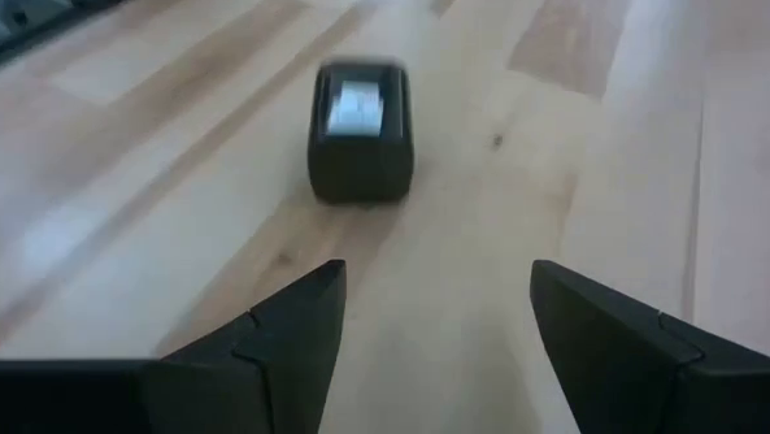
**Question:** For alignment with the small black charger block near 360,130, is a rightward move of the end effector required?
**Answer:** no

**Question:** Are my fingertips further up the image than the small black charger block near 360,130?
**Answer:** No.

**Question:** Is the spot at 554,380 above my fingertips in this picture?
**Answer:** No.

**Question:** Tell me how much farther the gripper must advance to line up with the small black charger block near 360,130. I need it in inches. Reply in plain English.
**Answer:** To be level with the small black charger block near 360,130, the gripper must still advance 1.0 in.

